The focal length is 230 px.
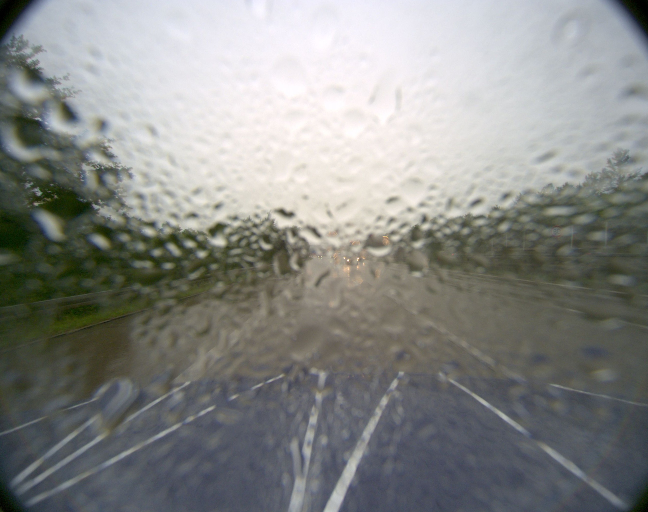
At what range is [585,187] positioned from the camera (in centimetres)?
5730

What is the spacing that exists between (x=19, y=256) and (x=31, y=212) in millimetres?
2843

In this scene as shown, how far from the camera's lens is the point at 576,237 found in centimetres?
3298

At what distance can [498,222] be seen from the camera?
163 ft

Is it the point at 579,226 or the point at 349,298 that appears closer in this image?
the point at 349,298

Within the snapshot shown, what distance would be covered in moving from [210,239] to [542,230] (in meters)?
73.5

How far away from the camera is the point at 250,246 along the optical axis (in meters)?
30.4

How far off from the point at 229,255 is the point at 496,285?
26.3m

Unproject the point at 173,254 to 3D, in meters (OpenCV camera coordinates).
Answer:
(-28.14, -0.66, 42.31)

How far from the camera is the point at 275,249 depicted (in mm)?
42410

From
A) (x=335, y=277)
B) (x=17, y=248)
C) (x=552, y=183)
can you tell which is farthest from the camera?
(x=552, y=183)

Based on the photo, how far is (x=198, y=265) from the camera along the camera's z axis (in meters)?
44.4

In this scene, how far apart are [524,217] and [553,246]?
756 cm

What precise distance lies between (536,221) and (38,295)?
56549 mm

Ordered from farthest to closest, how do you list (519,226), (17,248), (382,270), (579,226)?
(519,226)
(579,226)
(382,270)
(17,248)

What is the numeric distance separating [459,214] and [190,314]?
263ft

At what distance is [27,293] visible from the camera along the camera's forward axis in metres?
7.37

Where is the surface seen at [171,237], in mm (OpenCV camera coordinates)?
(-29596, -4083, 43835)

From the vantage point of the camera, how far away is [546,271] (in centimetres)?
1140

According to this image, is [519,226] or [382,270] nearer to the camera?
[382,270]

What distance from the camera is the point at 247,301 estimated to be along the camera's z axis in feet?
28.1

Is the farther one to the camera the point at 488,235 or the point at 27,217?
the point at 488,235

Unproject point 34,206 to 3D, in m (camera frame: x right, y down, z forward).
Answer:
(-11.51, -2.04, 9.00)
